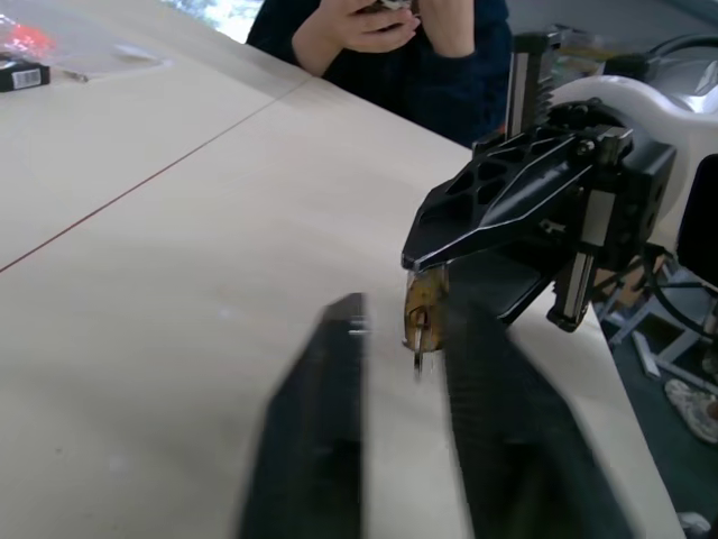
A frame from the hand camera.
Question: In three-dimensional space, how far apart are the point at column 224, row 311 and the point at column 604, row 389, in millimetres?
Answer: approx 265 millimetres

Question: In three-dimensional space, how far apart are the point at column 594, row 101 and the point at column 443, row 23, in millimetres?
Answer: approx 491 millimetres

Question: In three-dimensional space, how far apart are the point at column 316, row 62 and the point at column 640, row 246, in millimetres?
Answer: approx 606 millimetres

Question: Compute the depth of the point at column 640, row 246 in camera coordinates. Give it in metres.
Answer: The camera is 0.139 metres from the point at column 640, row 246.

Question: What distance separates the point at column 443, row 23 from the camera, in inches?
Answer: It's roughly 22.1 inches from the lens.

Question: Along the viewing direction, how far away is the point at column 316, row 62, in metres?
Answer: Close to 0.645 metres.

